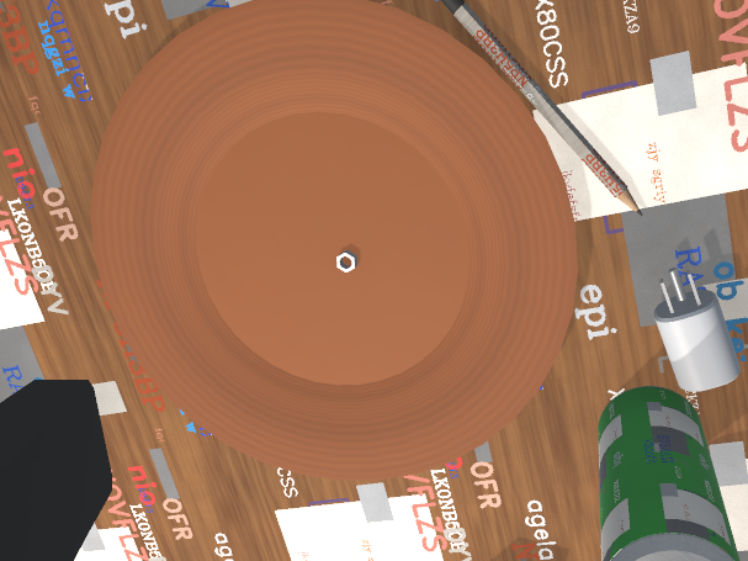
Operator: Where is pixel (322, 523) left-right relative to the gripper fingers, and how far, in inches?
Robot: It comes to 2.8 in left.
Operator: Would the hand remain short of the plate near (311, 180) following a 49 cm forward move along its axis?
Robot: no
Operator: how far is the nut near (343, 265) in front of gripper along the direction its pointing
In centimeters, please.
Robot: About 29.2 cm, forward only.
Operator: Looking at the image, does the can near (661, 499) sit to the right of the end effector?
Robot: yes
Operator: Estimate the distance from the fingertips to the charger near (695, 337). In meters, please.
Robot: About 0.286 m.
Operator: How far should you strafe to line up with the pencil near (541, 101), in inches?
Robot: Around 1.8 in right.
